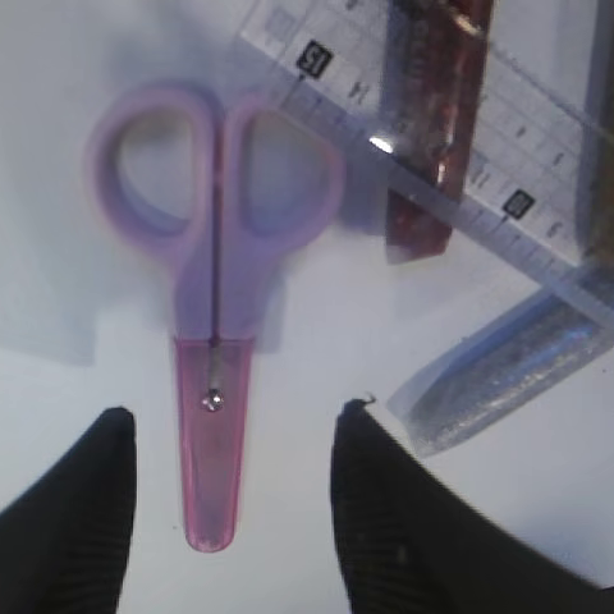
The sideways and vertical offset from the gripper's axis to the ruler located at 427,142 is 4 cm to the right and 6 cm up.
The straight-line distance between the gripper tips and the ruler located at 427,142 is 7 cm.
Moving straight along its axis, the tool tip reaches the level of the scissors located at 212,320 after 3 cm.
